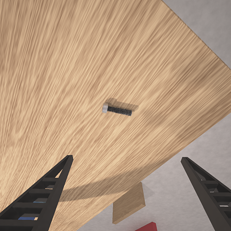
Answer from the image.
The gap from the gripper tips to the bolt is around 5.6 inches.
